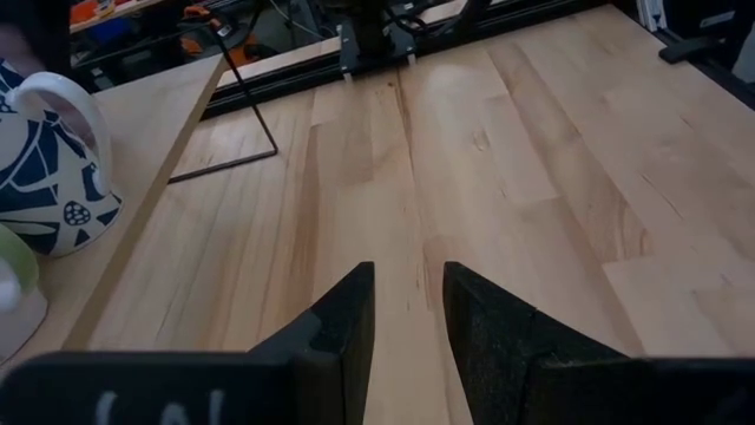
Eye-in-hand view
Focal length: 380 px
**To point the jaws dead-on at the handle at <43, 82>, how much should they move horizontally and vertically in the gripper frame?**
19.6 centimetres to the left, then 5.4 centimetres up

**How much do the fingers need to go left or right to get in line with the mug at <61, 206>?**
20.9 centimetres to the left

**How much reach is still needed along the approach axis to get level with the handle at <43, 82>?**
about 12.4 centimetres

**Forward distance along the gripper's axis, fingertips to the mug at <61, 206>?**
about 12.6 centimetres

